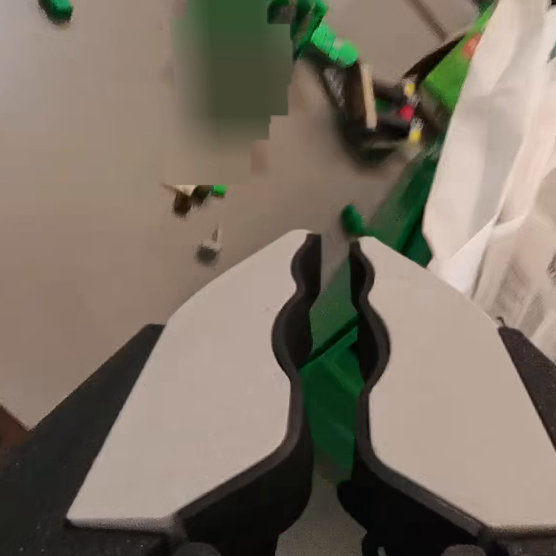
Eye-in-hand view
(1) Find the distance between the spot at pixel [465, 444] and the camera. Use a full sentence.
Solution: The depth at the spot at pixel [465, 444] is 0.070 m.
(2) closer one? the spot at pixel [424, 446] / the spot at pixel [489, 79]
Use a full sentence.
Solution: Between the spot at pixel [424, 446] and the spot at pixel [489, 79], the one closer to the camera is the spot at pixel [424, 446].
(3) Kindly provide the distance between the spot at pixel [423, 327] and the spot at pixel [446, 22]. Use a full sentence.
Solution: From the spot at pixel [423, 327] to the spot at pixel [446, 22] it is 0.644 m.
